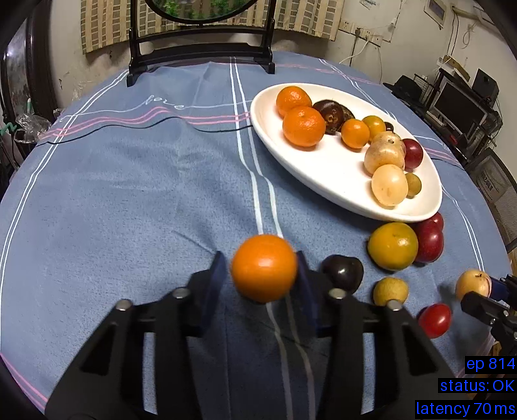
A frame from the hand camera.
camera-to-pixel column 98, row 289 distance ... 9.5 centimetres
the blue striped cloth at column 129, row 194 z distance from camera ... 14.5 centimetres
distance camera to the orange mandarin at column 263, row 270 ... 9.5 centimetres
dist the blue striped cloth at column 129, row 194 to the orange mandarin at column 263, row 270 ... 13.1 centimetres
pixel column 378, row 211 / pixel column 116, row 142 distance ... 26.5 centimetres
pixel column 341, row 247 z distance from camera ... 13.8 centimetres
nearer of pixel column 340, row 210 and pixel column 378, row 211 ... pixel column 378, row 211
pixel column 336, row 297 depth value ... 7.2 centimetres
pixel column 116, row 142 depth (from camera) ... 17.6 centimetres
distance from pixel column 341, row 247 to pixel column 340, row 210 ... 3.6 centimetres
